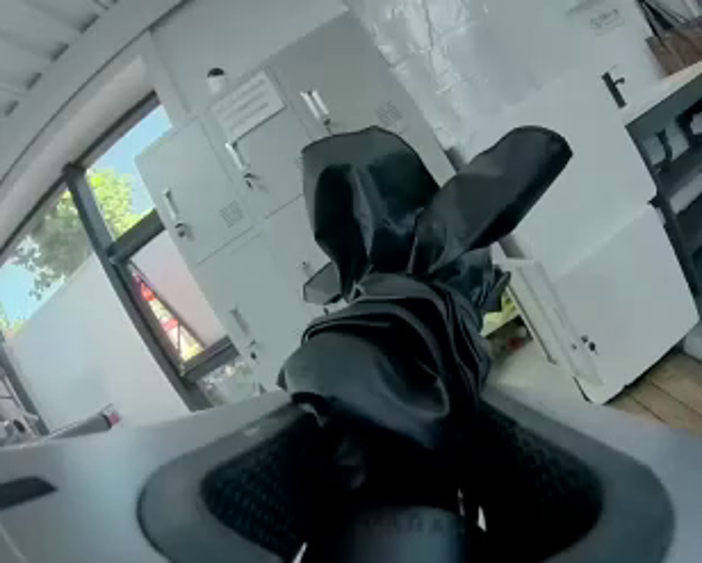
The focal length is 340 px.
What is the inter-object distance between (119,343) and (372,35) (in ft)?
7.418

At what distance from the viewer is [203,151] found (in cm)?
107.0

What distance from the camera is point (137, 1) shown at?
132.7 cm

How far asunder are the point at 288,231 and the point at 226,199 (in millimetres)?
236

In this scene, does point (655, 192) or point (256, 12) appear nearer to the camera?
point (655, 192)

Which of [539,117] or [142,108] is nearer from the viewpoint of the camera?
[539,117]

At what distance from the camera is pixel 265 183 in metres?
1.065

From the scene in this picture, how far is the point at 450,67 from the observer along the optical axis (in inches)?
38.91

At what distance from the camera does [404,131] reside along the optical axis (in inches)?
38.45

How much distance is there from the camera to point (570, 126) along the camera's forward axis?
856 mm

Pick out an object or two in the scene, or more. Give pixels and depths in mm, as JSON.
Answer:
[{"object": "umbrella", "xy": [397, 311], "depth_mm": 102}]

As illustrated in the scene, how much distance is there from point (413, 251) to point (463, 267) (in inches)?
0.68

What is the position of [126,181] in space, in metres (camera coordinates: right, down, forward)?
(-1.443, -0.575, 1.966)

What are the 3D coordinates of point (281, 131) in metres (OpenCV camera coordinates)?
(-0.232, -0.470, 1.024)

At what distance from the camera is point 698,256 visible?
109.9cm

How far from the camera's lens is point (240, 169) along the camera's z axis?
1.066 m

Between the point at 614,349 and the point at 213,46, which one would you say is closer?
the point at 614,349

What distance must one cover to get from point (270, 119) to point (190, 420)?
1.105m
